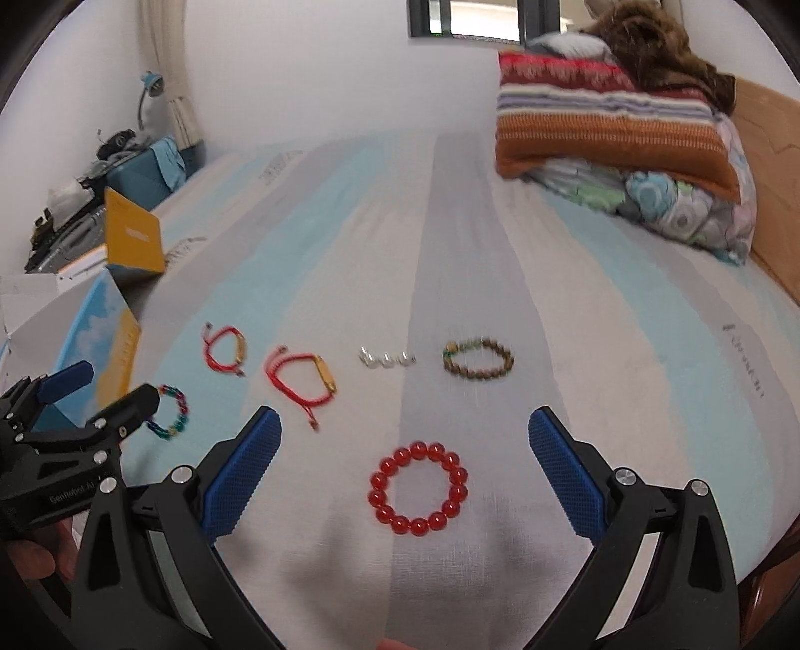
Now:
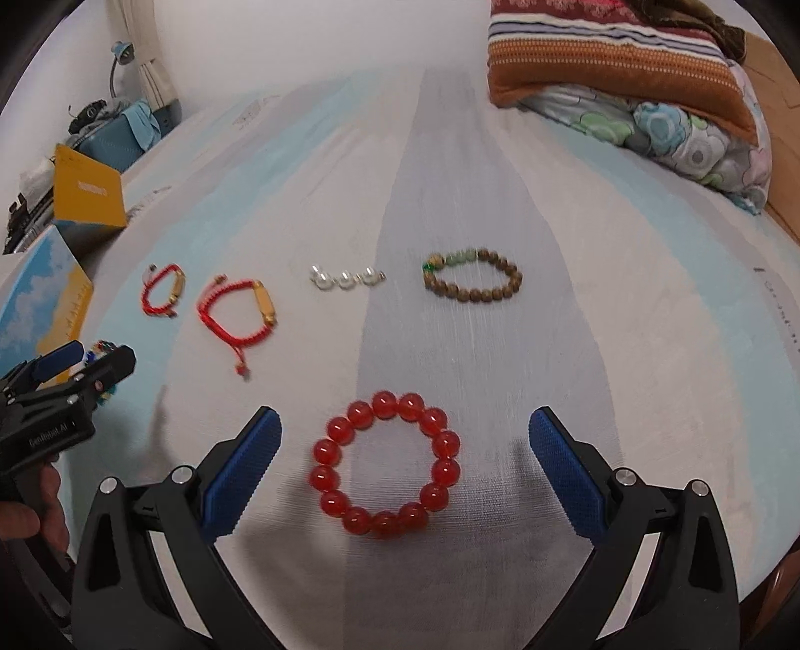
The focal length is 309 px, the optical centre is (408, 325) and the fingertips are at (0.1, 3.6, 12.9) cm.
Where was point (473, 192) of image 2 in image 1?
[481, 282]
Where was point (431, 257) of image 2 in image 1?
[449, 345]
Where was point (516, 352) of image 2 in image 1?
[507, 416]
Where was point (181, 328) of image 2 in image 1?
[250, 386]
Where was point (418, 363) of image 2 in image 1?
[440, 422]
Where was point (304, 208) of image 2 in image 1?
[345, 290]
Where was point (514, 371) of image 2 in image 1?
[505, 429]
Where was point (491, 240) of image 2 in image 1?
[493, 330]
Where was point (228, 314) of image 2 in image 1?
[294, 380]
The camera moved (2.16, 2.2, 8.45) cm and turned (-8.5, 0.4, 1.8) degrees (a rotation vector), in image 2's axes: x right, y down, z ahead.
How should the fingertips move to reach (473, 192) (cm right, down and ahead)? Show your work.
Same point in image 1: (481, 282)
Lens distortion: too large to triangulate
Estimated depth: about 29.4 cm
Right of the camera: about 6.7 cm
Down from the camera: about -13.8 cm
From the fingertips = (right, down, depth) - fingertips = (6.7, -13.8, 29.4) - (0.1, 3.6, 12.9) = (6.6, -17.4, 16.5) cm
Between the fingers? no
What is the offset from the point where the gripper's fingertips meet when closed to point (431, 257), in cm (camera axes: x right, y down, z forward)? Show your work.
Same point in image 1: (449, 345)
Lens distortion: small
With the camera's turn undone = (449, 345) rotated by (8.5, -0.4, -1.8) degrees = (447, 298)
Shift in y = 298 - 257 = 41 px
Pixels from centre = 298 - 325 = -27 px
Depth = (focal length * move down - pixels from centre * move ahead) / shift = (309 * 2.2 - (-27) * 8.45) / 41 = (679.8 - (-228.15)) / 41 = 907.95 / 41 = 22.1 cm
Right of the camera = (x - centre x) * depth / focal length = (431 - 408) * 22.1 / 309 = 1.6 cm
Down from the camera = (y - centre y) * depth / focal length = (257 - 325) * 22.1 / 309 = -4.9 cm
From the fingertips = (right, down, depth) - fingertips = (1.6, -4.9, 22.1) - (0.1, 3.6, 12.9) = (1.5, -8.5, 9.2) cm
Between the fingers? no
